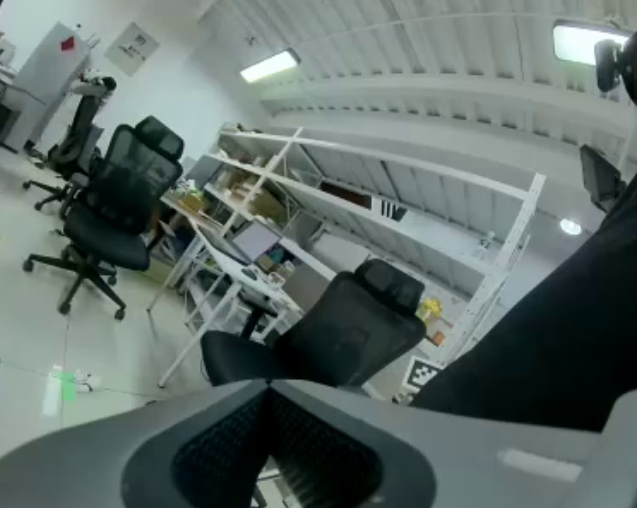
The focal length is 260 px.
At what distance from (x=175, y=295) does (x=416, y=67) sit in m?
3.120

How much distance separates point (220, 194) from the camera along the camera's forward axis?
271.0 centimetres

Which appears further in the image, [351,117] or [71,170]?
[351,117]

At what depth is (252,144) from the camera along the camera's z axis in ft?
10.874

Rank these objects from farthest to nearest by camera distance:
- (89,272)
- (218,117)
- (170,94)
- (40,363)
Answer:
(218,117) > (170,94) > (89,272) > (40,363)

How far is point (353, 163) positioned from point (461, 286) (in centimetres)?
128.1

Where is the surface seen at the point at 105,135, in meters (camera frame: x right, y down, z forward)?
(-2.814, -1.674, 2.584)

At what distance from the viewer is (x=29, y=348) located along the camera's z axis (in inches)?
24.29

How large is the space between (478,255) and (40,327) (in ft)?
7.130

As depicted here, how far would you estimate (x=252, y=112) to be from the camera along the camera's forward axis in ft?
13.194

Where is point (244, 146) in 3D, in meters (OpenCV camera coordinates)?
(-1.073, -1.644, 3.610)

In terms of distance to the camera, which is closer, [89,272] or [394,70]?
[89,272]

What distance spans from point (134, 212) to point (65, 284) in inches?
25.59

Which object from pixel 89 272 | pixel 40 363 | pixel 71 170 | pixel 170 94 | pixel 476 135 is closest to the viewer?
pixel 40 363

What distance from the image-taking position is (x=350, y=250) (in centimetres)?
369.8

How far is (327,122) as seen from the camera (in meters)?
3.386

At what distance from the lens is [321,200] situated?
7.007ft

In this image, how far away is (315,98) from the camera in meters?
3.444

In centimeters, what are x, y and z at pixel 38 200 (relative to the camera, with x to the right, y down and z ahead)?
(-242.9, -50.5, 144.1)

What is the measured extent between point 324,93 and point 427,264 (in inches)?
102.20

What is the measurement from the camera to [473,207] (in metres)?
1.583

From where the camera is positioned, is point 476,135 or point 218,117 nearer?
point 476,135

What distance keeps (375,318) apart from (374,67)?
2535 mm
